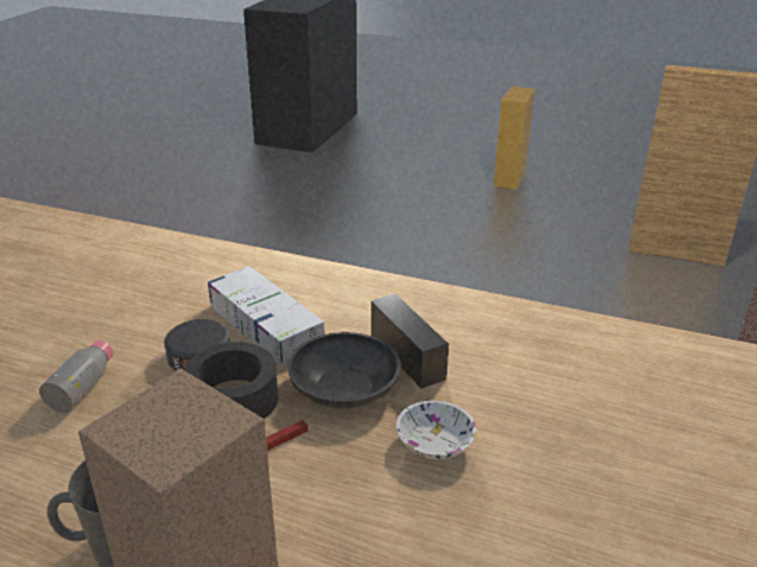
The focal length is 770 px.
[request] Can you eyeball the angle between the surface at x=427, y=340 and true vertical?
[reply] 90 degrees
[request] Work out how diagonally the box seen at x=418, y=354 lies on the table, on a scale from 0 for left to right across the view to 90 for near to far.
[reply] 61 degrees
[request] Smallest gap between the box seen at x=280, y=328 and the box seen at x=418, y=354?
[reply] 6.8 cm
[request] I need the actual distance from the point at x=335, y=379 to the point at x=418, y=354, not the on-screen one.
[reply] 11.4 cm
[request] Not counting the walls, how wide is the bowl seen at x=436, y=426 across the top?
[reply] 8.3 cm
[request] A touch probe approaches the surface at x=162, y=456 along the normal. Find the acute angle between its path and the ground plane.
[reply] 90 degrees
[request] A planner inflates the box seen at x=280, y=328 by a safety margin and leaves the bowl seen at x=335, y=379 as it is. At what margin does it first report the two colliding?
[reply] 1.4 cm
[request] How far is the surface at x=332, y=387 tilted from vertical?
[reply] 90 degrees
